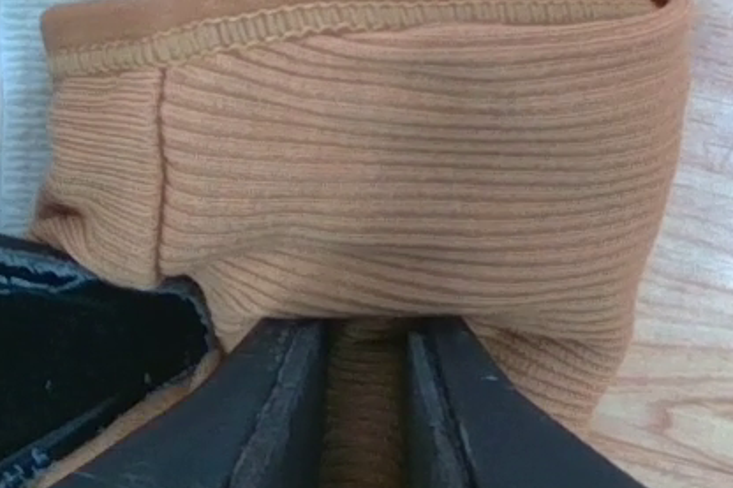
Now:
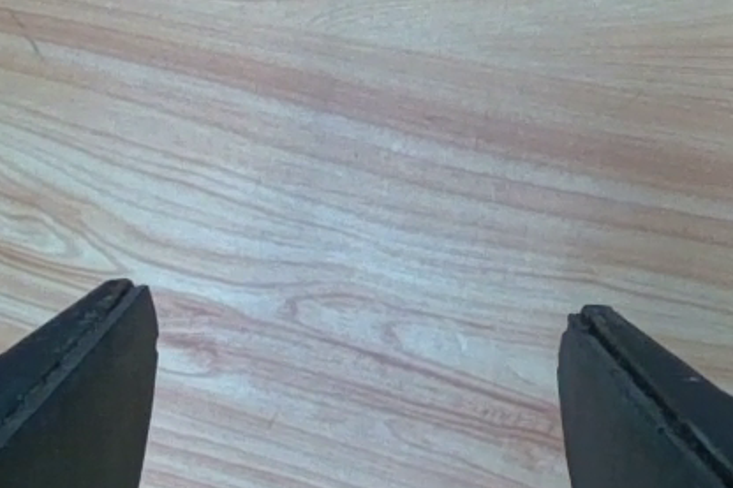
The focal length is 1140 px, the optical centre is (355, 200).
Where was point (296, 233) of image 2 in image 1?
[674, 298]
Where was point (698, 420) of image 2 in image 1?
on the gripper
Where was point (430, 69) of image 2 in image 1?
out of view
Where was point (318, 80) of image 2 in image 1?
[729, 35]
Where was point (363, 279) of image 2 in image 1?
out of view
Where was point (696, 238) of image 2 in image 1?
out of view
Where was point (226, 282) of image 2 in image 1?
hidden
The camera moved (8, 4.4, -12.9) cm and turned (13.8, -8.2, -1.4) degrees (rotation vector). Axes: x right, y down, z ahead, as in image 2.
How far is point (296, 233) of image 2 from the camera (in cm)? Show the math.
Match in image 1: (674, 298)
Lens distortion: small
Without the rotation = (674, 298) rotated by (-13.8, 8.2, 1.4) degrees = (876, 611)
Shift in x = 876 - 296 = 580 px
Pixels from centre = 876 - 355 = 521 px
Depth = (focal length · move right - pixels from centre · move ahead) / shift = (1140 · 8 - 521 · (-12.9)) / 580 = (9120 - (-6720.9)) / 580 = 15840.9 / 580 = 27.3 cm
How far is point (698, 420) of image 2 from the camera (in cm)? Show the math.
Match in image 1: it moves with the camera, so can't triangulate
Depth ≈ 10.0 cm
